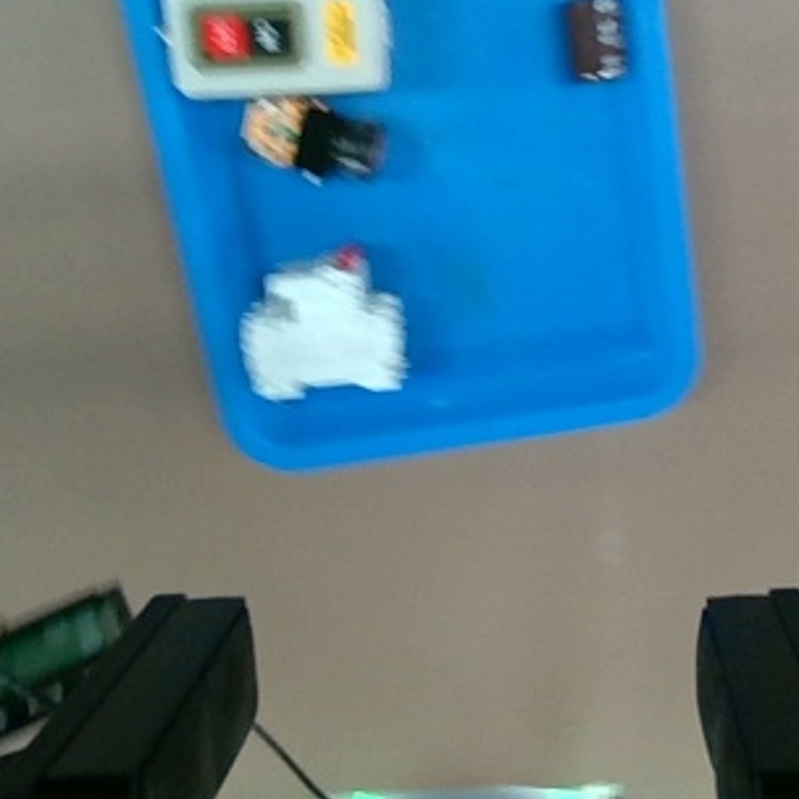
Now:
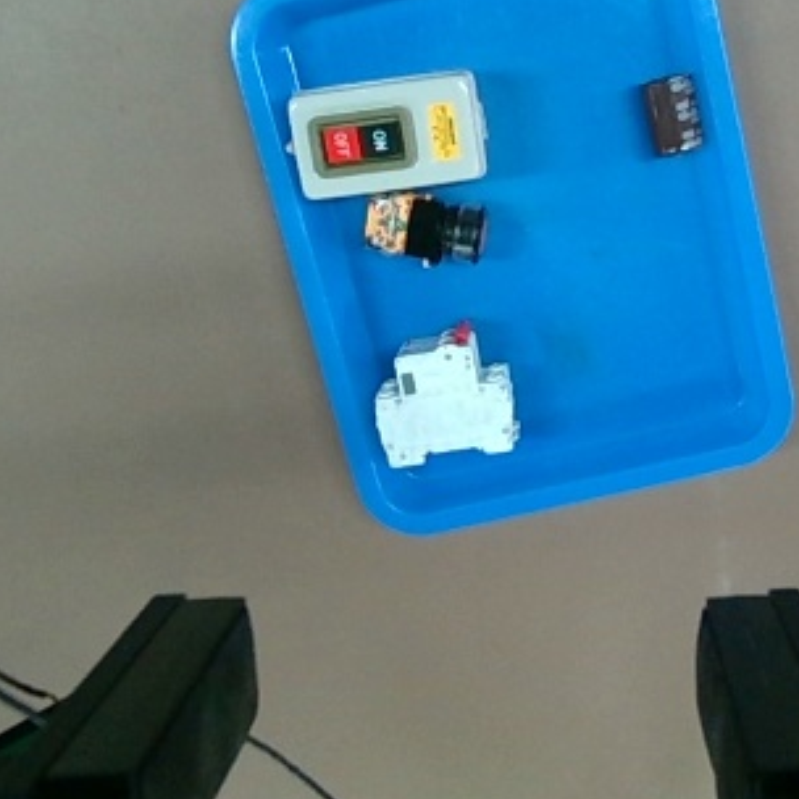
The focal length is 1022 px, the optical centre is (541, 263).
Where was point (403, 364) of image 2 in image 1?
[280, 286]
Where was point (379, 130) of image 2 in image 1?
[268, 25]
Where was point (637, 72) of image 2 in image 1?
out of view
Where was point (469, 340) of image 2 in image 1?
[355, 266]
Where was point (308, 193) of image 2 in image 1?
[183, 88]
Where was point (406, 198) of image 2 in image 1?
[295, 105]
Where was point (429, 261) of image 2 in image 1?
[316, 176]
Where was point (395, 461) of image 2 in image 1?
[264, 390]
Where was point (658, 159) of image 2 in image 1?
[577, 84]
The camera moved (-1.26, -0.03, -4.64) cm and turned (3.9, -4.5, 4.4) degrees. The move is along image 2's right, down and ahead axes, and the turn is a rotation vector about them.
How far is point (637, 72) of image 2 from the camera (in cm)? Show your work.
Same point in image 1: out of view, so can't triangulate
Depth ≈ 58.5 cm
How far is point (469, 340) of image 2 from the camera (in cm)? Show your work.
Same point in image 1: (355, 266)
Lens distortion: small
Corrected for the turn = (355, 266) rotated by (-3.9, 4.5, -4.4) degrees = (440, 346)
Disparity in x = 440 − 469 = -29 px
Pixels from centre = 440 − 541 = -101 px
Depth = (focal length × move right − pixels from centre × move ahead) ÷ disparity = (1022 × (-1.26) − (-101) × (-4.64)) ÷ (-29) = (-1287.72 − 468.64) ÷ (-29) = -1756.36 ÷ (-29) = 60.6 cm
